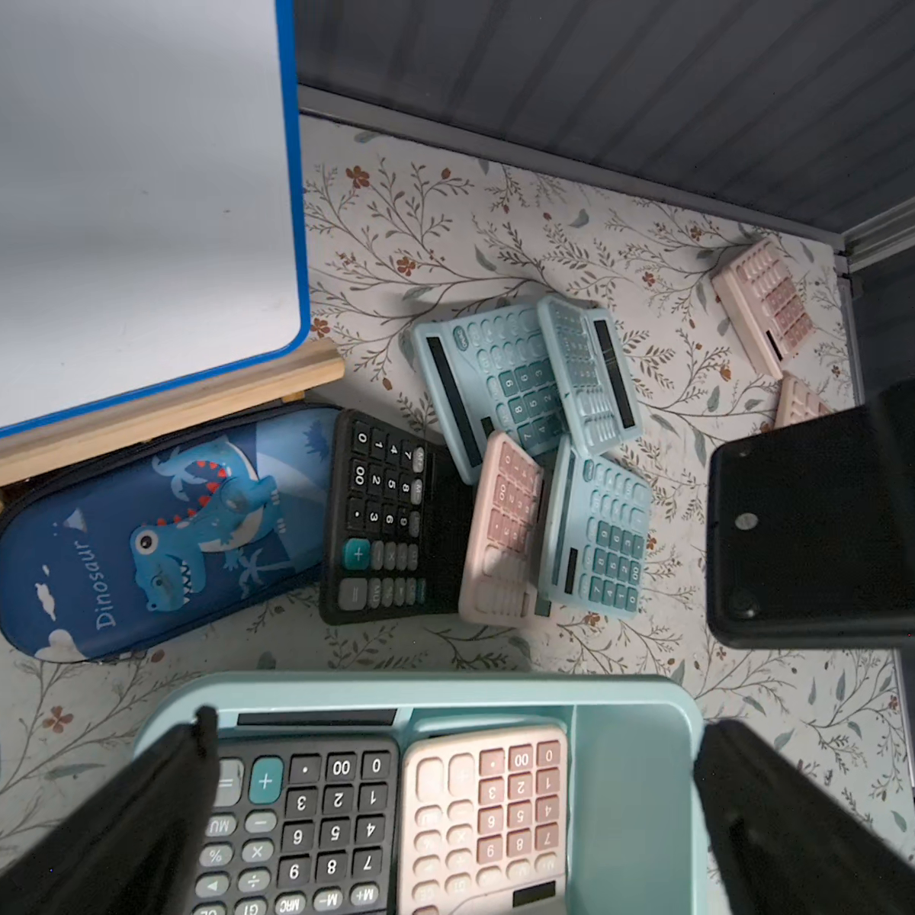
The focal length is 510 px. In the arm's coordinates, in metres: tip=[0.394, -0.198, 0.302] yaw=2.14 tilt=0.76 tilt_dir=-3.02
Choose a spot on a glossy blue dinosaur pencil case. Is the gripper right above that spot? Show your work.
Glossy blue dinosaur pencil case: pixel (178, 528)
Going straight down, the gripper lands at: (293, 615)
Error right in the image ~ -0.072 m
Error up in the image ~ 0.052 m
Image right, in the arm's axes = (cos(yaw), sin(yaw)) = (cos(2.14), sin(2.14)) = (-0.539, 0.842)
Image up, in the arm's axes = (-sin(yaw), cos(yaw)) = (-0.842, -0.539)
Move = error right * image right + error up * image up = -0.072 * (-0.539, 0.842) + 0.052 * (-0.842, -0.539) = (-0.005, -0.089) m
New position = tip + move = (0.394, -0.198) + (-0.005, -0.089) = (0.389, -0.287) m
Distance to move = sqrt((-0.005)**2 + (-0.089)**2) = 0.089 m
Lined up (within 0.02 m)? 0.089 >= 0.02, so no
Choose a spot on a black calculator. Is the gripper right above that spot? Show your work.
Black calculator: pixel (397, 525)
Going straight down, the gripper lands at: (293, 615)
Error right in the image ~ 0.059 m
Error up in the image ~ 0.056 m
Image right, in the arm's axes = (cos(yaw), sin(yaw)) = (cos(2.14), sin(2.14)) = (-0.539, 0.842)
Image up, in the arm's axes = (-sin(yaw), cos(yaw)) = (-0.842, -0.539)
Move = error right * image right + error up * image up = 0.059 * (-0.539, 0.842) + 0.056 * (-0.842, -0.539) = (-0.079, 0.019) m
New position = tip + move = (0.394, -0.198) + (-0.079, 0.019) = (0.315, -0.179) m
Distance to move = sqrt((-0.079)**2 + 0.019**2) = 0.081 m
Lined up (within 0.02 m)? 0.081 >= 0.02, so no
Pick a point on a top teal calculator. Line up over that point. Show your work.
Top teal calculator: pixel (575, 341)
Going straight down, the gripper lands at: (293, 615)
Error right in the image ~ 0.196 m
Error up in the image ~ 0.194 m
Image right, in the arm's axes = (cos(yaw), sin(yaw)) = (cos(2.14), sin(2.14)) = (-0.539, 0.842)
Image up, in the arm's axes = (-sin(yaw), cos(yaw)) = (-0.842, -0.539)
Move = error right * image right + error up * image up = 0.196 * (-0.539, 0.842) + 0.194 * (-0.842, -0.539) = (-0.269, 0.060) m
New position = tip + move = (0.394, -0.198) + (-0.269, 0.060) = (0.125, -0.138) m
Distance to move = sqrt((-0.269)**2 + 0.060**2) = 0.276 m
Lined up before moving (within 0.02 m)? 0.276 >= 0.02, so no
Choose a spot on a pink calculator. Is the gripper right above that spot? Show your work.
Pink calculator: pixel (504, 547)
Going straight down, the gripper lands at: (293, 615)
Error right in the image ~ 0.132 m
Error up in the image ~ 0.044 m
Image right, in the arm's axes = (cos(yaw), sin(yaw)) = (cos(2.14), sin(2.14)) = (-0.539, 0.842)
Image up, in the arm's axes = (-sin(yaw), cos(yaw)) = (-0.842, -0.539)
Move = error right * image right + error up * image up = 0.132 * (-0.539, 0.842) + 0.044 * (-0.842, -0.539) = (-0.108, 0.087) m
New position = tip + move = (0.394, -0.198) + (-0.108, 0.087) = (0.286, -0.111) m
Distance to move = sqrt((-0.108)**2 + 0.087**2) = 0.139 m
Lined up (within 0.02 m)? 0.139 >= 0.02, so no
